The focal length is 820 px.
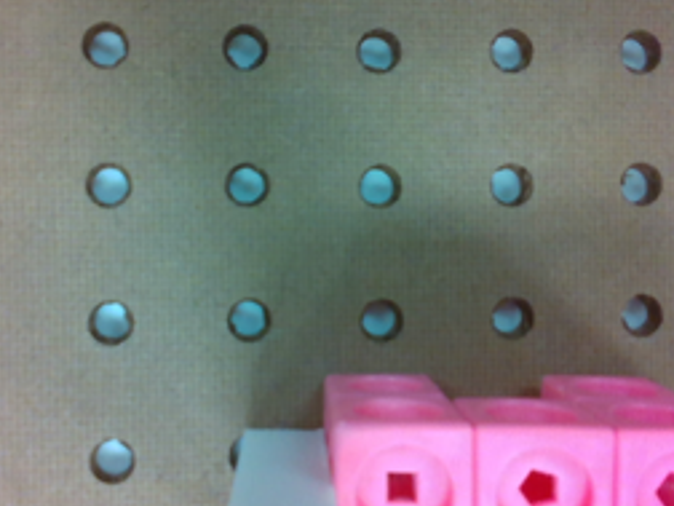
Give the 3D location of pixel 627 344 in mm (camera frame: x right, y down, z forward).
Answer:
(56, 18, 162)

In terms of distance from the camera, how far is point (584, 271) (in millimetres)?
161

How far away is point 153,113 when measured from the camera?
15.0 cm

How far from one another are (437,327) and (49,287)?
0.238ft

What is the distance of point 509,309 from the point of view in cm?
16.1

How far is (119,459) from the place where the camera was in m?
0.152

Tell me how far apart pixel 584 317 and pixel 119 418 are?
3.55 inches

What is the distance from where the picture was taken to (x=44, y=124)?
148 mm

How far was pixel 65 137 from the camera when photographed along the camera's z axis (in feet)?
0.486

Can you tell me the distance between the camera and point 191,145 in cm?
15.1

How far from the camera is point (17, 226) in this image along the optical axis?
0.148 metres

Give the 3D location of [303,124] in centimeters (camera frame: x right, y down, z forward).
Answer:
(-0.6, -2.4, 15.3)

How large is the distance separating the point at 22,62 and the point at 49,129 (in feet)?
0.042

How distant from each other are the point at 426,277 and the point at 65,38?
3.14 inches

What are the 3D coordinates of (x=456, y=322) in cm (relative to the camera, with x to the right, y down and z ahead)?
(2.3, 1.3, 15.8)

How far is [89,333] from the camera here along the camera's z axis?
0.491 feet

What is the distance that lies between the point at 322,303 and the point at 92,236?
0.044 m

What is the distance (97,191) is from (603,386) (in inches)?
3.89
